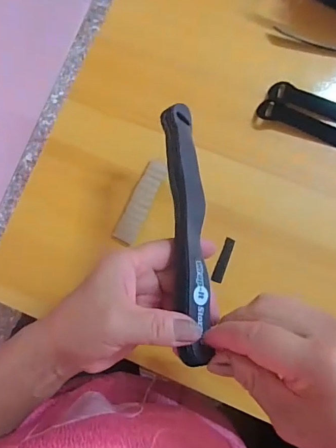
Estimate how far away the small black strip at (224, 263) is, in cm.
37.2
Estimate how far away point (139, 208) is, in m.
0.379
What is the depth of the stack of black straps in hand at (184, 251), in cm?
27.9
